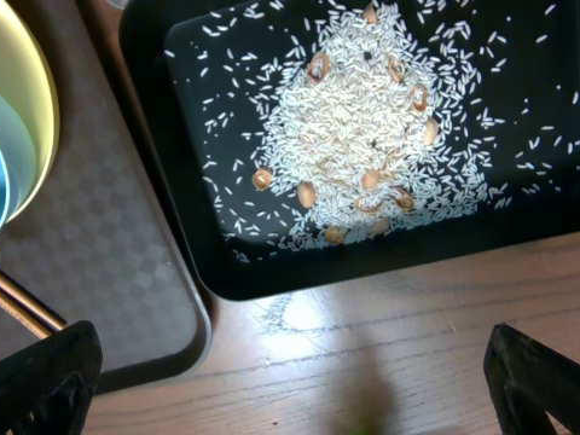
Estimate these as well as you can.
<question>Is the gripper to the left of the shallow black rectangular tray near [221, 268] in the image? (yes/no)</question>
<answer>no</answer>
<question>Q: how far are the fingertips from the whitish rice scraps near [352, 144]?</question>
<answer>7 inches</answer>
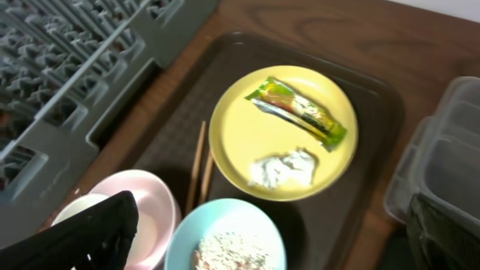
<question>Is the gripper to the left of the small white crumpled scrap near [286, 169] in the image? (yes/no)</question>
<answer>yes</answer>
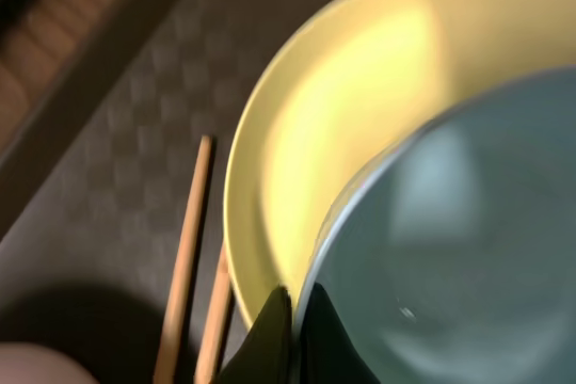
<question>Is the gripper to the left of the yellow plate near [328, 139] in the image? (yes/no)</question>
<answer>yes</answer>
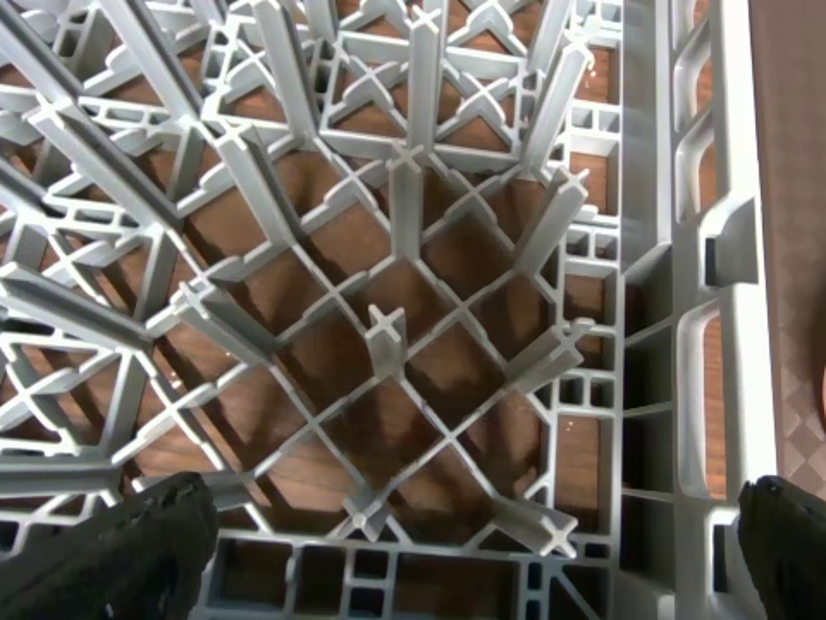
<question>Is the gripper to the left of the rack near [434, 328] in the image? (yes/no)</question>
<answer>no</answer>
